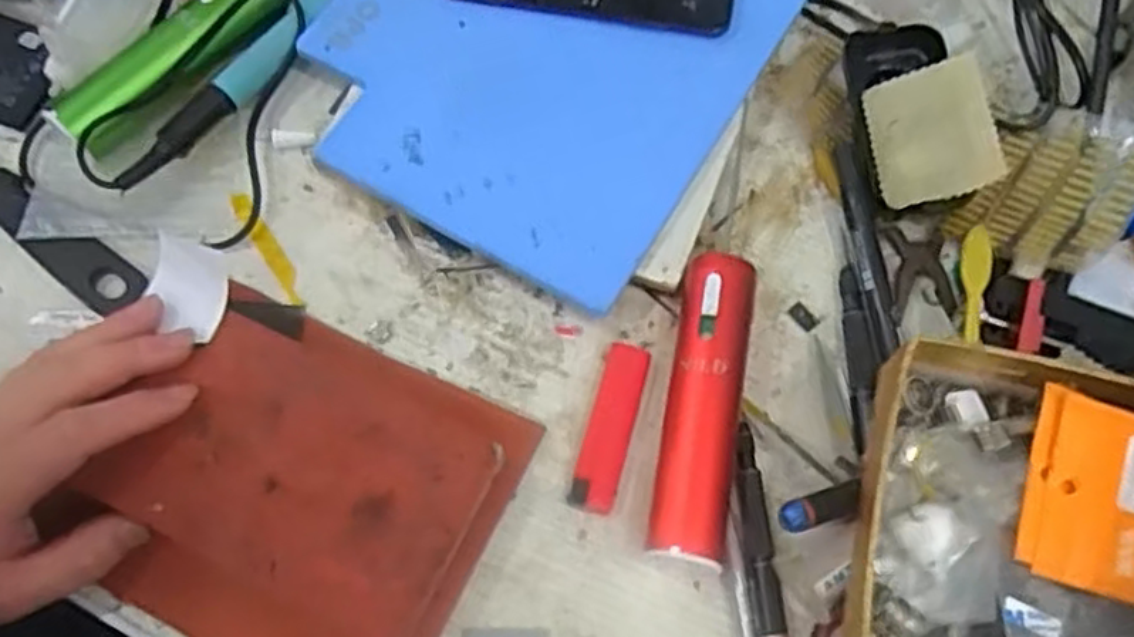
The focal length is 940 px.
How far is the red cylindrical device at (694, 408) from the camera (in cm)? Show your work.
Edge pixels: (721, 251), (681, 557)
True size ≈ 14.2 cm
Size in pixels = sqrt((721 - 681)^2 + (557 - 251)^2) = 309 px
Depth = focal length * true size / size in pixels = 940 * 14.2 / 309 = 43.2 cm
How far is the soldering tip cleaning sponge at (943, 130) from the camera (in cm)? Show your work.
Edge pixels: (916, 69), (952, 199)
True size ≈ 6.9 cm
Size in pixels = sqrt((952 - 916)^2 + (199 - 69)^2) = 135 px
Depth = focal length * true size / size in pixels = 940 * 6.9 / 135 = 48.0 cm
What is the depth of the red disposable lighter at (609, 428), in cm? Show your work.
Edge pixels: (633, 344), (588, 512)
True size ≈ 8.2 cm
Size in pixels = sqrt((633 - 588)^2 + (512 - 344)^2) = 174 px
Depth = focal length * true size / size in pixels = 940 * 8.2 / 174 = 44.3 cm
